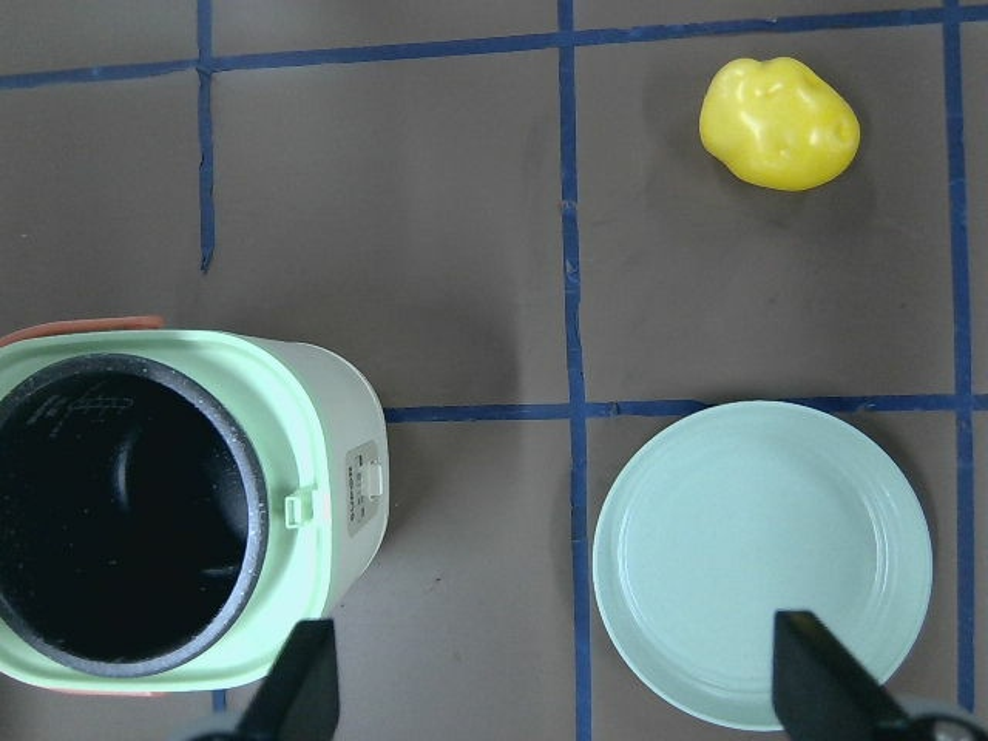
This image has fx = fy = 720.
Operator: Along the direction of approach, how far does the rice cooker at column 349, row 448 lie ahead of the tips in cm? Number only.
Robot: 19.9
Operator: Estimate how far the rice cooker at column 349, row 448 sits to the left or right of the gripper tips. (Unit: cm) Number only. Count right as positive.
Robot: -8.6
